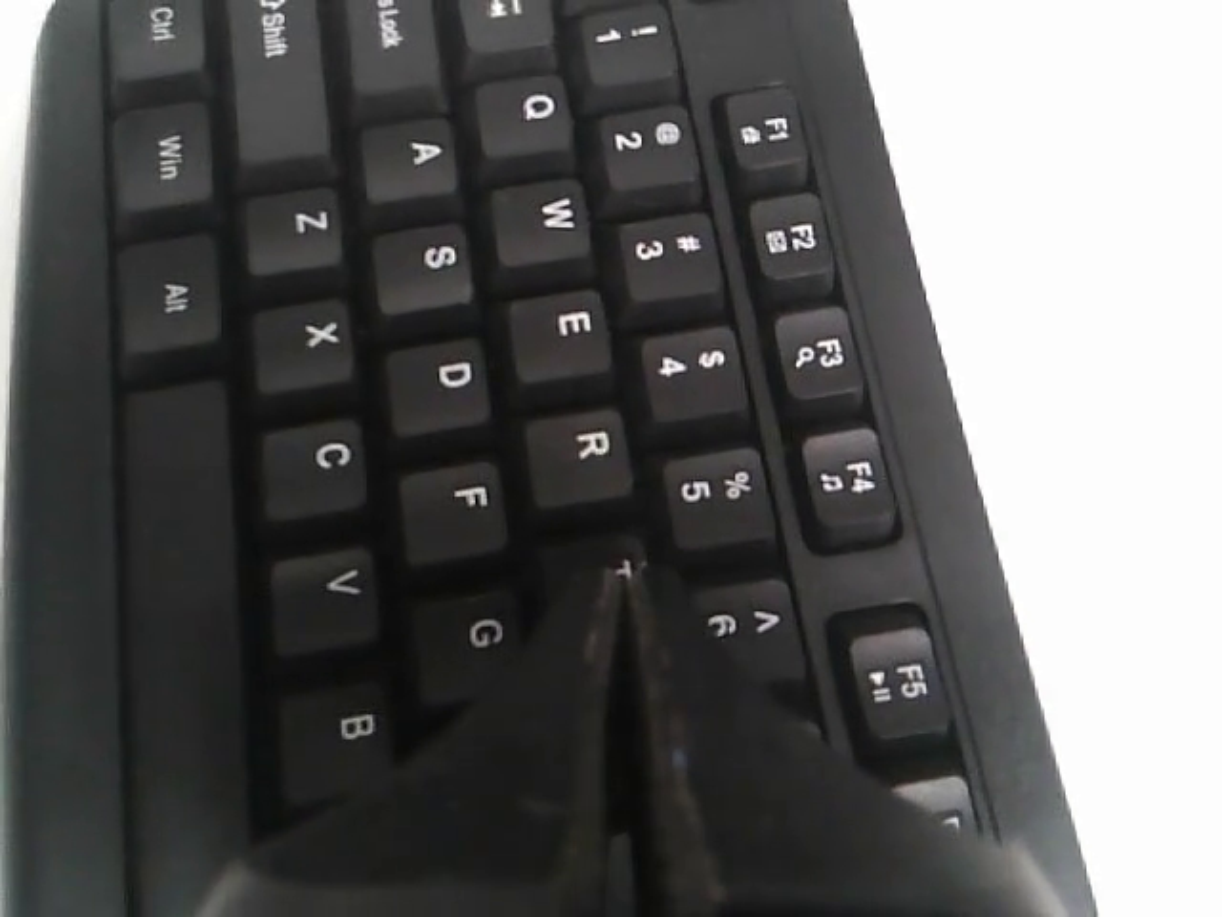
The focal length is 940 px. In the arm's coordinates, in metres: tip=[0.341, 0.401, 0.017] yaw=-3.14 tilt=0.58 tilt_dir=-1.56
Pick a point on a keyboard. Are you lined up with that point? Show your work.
Keyboard: at (430, 306)
Spot straight below the gripper: (619, 681)
Offset right in the image ≈ -0.030 m
Offset up in the image ≈ 0.055 m
Image right, in the arm's axes = (cos(yaw), sin(yaw)) = (cos(-3.14), sin(-3.14)) = (-1.000, -0.002)
Image up, in the arm's axes = (-sin(yaw), cos(yaw)) = (0.002, -1.000)
Move = offset right · image right + offset up · image up = -0.030 · (-1.000, -0.002) + 0.055 · (0.002, -1.000) = (0.030, -0.055) m
Target = tip + move = (0.341, 0.401) + (0.030, -0.055) = (0.371, 0.346) m
Length of the move = √(0.030² + (-0.055)²) = 0.063 m
Lined up (within 0.02 m)? 0.063 ≥ 0.02, so no
